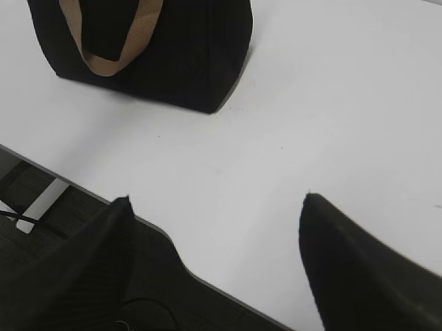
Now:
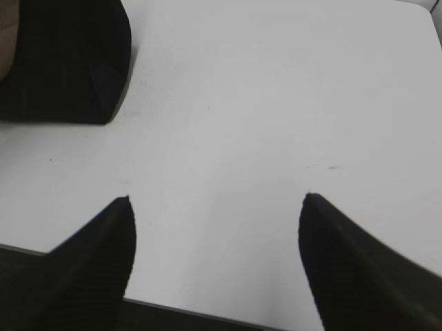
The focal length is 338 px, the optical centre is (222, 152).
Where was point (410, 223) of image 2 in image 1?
out of view
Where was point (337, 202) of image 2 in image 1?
[437, 246]
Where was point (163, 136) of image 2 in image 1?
[261, 136]
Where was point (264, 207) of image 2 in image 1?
hidden
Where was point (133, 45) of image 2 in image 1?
[251, 44]
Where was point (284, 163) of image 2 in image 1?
[384, 189]
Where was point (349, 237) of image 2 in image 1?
on the gripper
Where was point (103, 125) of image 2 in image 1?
[209, 114]
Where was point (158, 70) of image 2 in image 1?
[269, 71]
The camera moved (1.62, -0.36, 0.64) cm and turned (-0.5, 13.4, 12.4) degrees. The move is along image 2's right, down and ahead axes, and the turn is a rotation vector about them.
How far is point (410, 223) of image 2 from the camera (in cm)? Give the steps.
Match in image 1: out of view, so can't triangulate
Depth ~ 35.1 cm
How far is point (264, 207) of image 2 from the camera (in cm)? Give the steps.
Match in image 1: hidden, so can't triangulate
Depth ~ 35.5 cm
